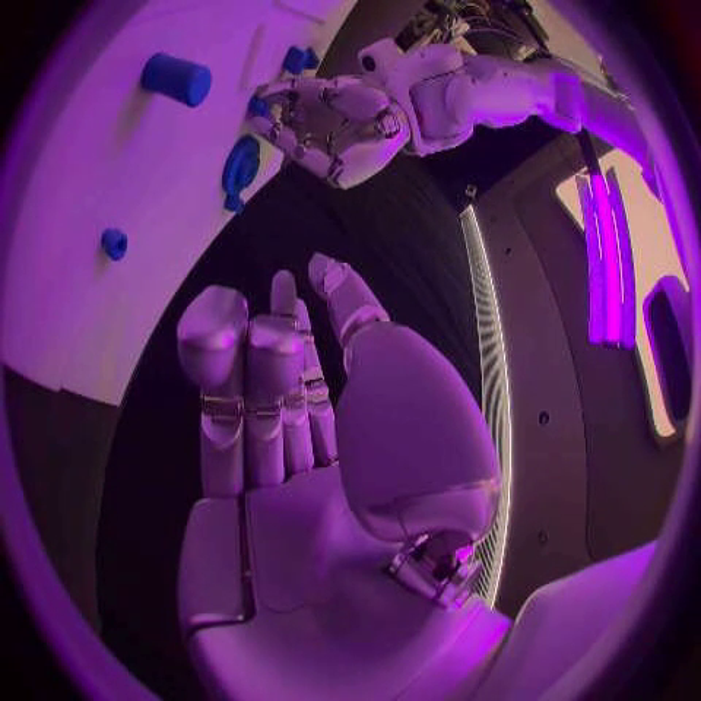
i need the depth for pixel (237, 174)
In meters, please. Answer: I'd say 0.165 m.
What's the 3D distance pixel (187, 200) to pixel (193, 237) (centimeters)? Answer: Approximately 4.7 cm.
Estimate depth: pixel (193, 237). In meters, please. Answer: The depth is 0.164 m.
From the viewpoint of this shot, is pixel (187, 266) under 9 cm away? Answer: No.
